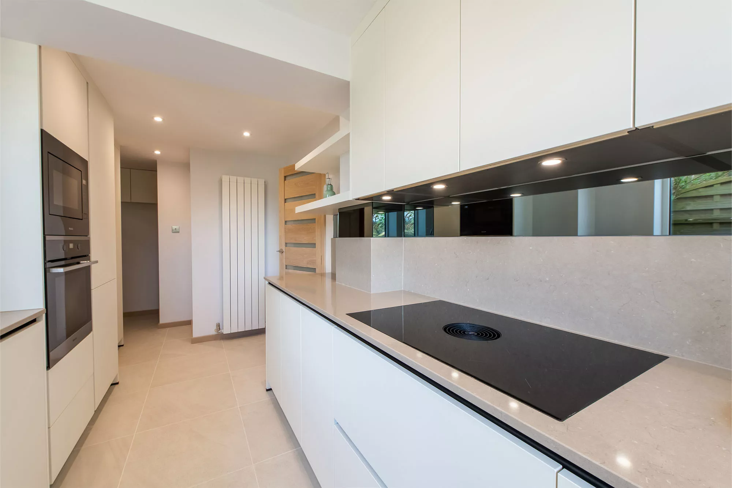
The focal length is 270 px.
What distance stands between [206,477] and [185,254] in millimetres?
3484

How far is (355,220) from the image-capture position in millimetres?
2047

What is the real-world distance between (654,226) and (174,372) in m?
3.64

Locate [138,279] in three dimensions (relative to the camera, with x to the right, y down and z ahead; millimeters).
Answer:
(-3908, 604, 4715)

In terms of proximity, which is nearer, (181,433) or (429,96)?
(429,96)

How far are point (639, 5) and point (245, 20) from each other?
1.47m

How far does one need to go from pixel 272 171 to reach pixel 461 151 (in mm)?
3702

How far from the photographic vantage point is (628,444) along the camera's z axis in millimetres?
442

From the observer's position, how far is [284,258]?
357 cm

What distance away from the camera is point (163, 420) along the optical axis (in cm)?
201

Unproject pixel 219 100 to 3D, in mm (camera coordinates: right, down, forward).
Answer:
(-1252, -1231, 2350)

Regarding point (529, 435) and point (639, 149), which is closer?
point (529, 435)

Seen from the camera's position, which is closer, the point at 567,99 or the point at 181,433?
the point at 567,99

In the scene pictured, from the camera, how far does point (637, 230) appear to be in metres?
0.84

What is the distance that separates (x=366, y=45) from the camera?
143 centimetres

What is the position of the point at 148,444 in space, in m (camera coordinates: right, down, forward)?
(-1.42, 1.30, 1.78)

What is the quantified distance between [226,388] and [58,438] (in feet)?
3.63

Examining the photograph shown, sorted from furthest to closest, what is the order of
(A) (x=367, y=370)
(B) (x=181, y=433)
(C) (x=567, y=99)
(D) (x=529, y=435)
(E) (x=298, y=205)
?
(E) (x=298, y=205)
(B) (x=181, y=433)
(A) (x=367, y=370)
(C) (x=567, y=99)
(D) (x=529, y=435)

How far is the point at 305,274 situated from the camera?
2.66 meters

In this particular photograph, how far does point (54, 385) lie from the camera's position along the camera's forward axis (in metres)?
1.43

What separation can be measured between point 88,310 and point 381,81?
238 cm

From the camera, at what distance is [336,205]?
1983 millimetres

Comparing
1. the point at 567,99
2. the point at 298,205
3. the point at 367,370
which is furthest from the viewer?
the point at 298,205
